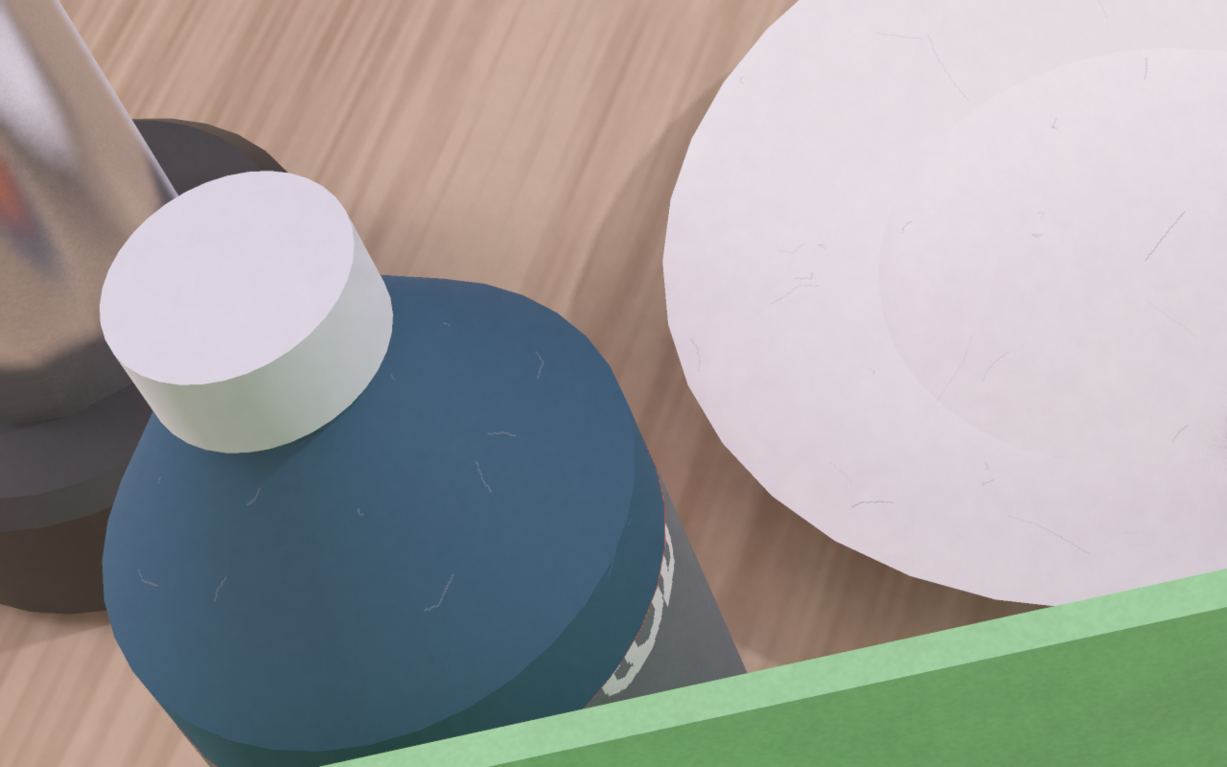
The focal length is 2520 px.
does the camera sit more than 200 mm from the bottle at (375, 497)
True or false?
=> true
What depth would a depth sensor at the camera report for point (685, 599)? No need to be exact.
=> ~324 mm
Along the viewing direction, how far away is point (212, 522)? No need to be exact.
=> ~289 mm
